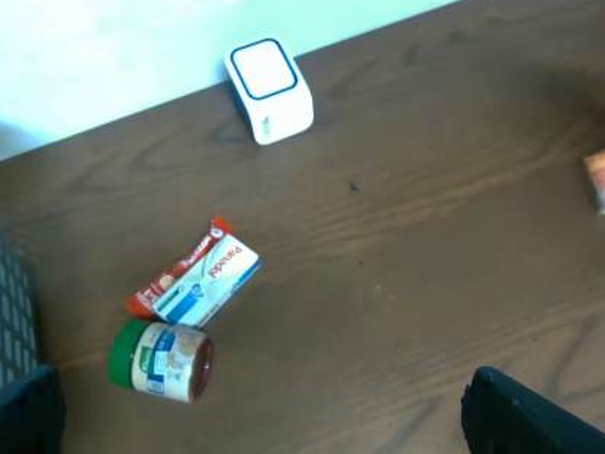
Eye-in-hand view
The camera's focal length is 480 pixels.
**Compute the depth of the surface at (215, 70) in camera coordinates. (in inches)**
approx. 28.2 in

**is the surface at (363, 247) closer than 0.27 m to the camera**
no

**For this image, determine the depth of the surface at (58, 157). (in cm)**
approx. 66.0 cm

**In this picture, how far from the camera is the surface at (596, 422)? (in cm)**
approx. 47.4 cm

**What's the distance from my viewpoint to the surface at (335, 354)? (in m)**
approx. 0.509 m

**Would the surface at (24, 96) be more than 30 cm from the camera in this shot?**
yes

